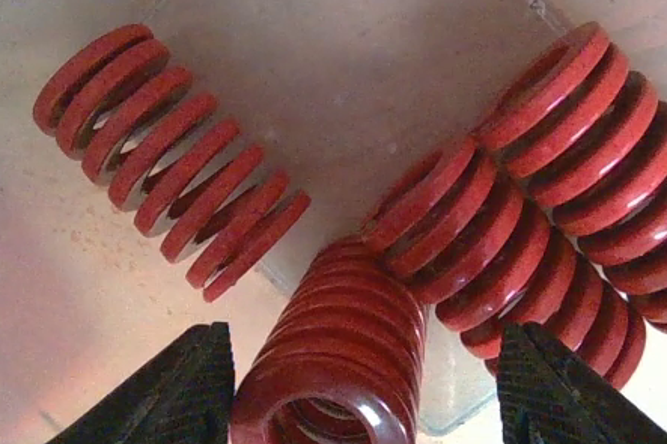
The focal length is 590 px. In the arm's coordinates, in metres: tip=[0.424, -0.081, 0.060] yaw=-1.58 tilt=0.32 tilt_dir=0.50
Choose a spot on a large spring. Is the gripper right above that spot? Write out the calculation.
Large spring: at (122, 112)
Where the gripper would land: (362, 348)
Gap right in the picture ≈ -0.047 m
Gap up in the picture ≈ 0.037 m
Picture right, in the arm's axes = (cos(yaw), sin(yaw)) = (cos(-1.58), sin(-1.58)) = (-0.009, -1.000)
Picture up, in the arm's axes = (-sin(yaw), cos(yaw)) = (1.000, -0.009)
Move = gap right * picture right + gap up * picture up = -0.047 * (-0.009, -1.000) + 0.037 * (1.000, -0.009) = (0.037, 0.047) m
New position = tip + move = (0.424, -0.081) + (0.037, 0.047) = (0.461, -0.034) m
Length of the move = sqrt(0.037^2 + 0.047^2) = 0.060 m
Lined up (within 0.02 m)? 0.060 >= 0.02, so no
